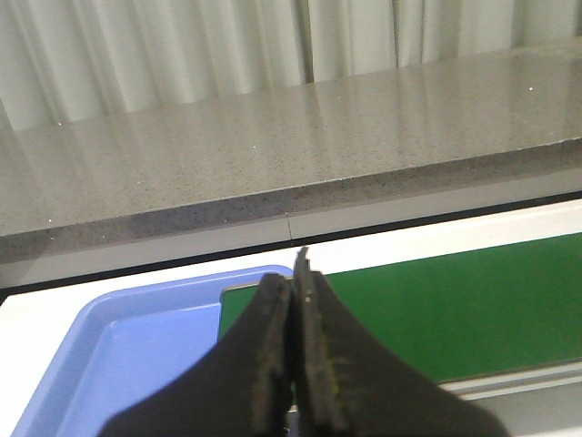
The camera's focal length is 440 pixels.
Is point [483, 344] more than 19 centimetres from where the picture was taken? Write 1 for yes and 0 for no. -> 1
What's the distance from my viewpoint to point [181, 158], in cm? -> The camera is 78.7 centimetres from point [181, 158].
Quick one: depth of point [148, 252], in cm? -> Somewhere near 63.7 centimetres.
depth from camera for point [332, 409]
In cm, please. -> Maybe 6.6 centimetres.
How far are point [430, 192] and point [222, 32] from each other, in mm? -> Looks like 779 millimetres.
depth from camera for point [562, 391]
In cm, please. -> It's roughly 33.4 centimetres from the lens.
